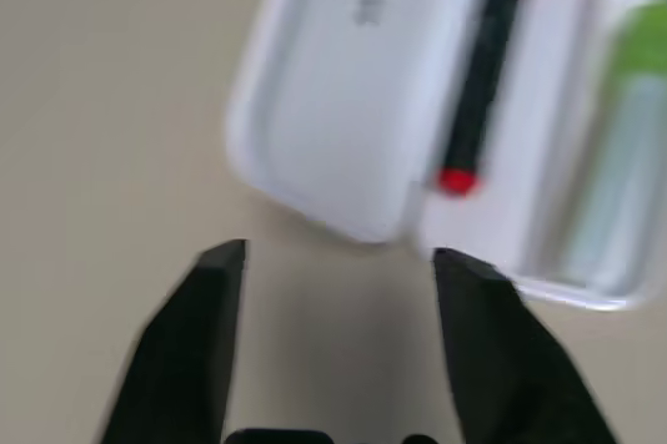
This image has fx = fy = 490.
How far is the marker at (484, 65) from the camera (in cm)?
19.0
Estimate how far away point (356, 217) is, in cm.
17.2
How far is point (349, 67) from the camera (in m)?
0.164
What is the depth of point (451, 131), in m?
0.192
